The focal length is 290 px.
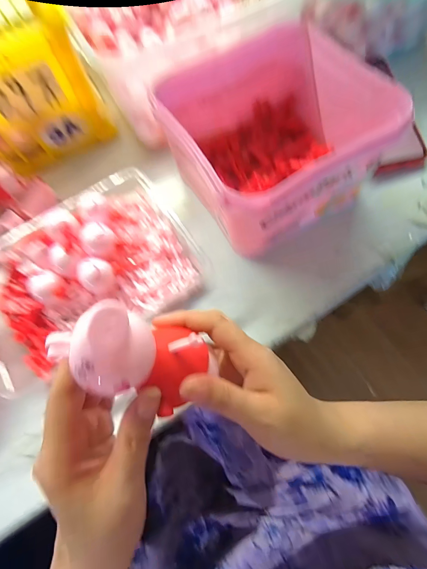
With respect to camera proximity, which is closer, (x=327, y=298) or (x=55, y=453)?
(x=55, y=453)

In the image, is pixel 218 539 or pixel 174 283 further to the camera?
pixel 218 539

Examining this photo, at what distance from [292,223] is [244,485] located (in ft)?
1.070

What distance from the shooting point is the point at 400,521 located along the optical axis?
1.084ft

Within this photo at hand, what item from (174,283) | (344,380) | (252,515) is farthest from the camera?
(344,380)

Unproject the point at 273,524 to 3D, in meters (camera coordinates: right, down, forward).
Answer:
(0.067, 0.270, 0.330)

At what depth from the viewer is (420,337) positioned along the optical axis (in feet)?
3.337

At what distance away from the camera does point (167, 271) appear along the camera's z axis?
1.031 feet

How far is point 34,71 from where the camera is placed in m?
0.334

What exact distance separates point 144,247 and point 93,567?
0.251m

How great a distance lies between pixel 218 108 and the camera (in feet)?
1.191

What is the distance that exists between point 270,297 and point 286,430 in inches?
5.92

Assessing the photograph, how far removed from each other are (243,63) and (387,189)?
0.736 ft

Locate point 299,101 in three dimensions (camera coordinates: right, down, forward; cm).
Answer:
(11.1, -23.6, 37.9)

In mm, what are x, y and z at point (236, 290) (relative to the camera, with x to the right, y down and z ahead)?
(25, 7, 320)

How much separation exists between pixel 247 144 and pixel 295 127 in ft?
0.221

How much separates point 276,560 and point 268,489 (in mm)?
63

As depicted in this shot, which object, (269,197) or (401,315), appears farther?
(401,315)

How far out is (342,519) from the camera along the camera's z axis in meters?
0.327

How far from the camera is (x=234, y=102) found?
0.370 m

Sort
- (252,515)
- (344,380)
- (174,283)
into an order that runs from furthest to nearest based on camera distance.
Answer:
1. (344,380)
2. (252,515)
3. (174,283)

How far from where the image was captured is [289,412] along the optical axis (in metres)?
0.193

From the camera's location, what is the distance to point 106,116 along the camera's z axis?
402mm
